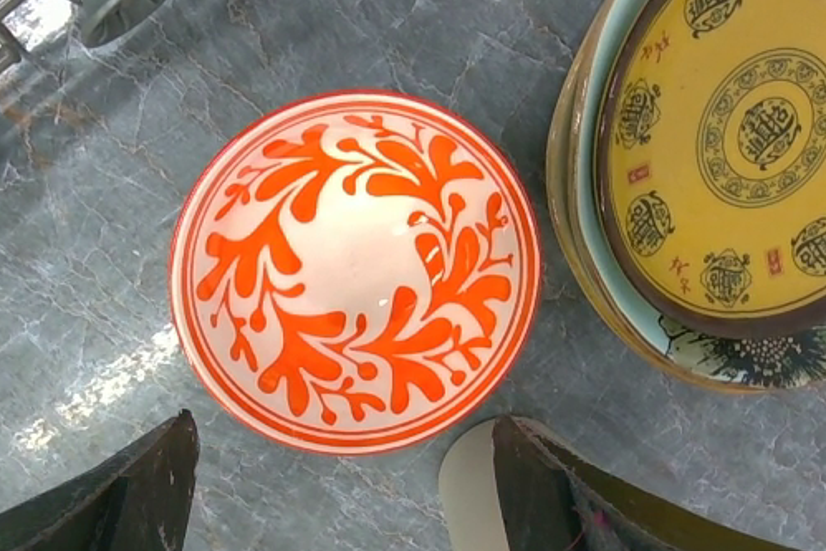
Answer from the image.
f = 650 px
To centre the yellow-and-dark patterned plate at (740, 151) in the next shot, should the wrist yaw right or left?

right

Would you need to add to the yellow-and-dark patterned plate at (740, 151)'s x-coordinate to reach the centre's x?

no

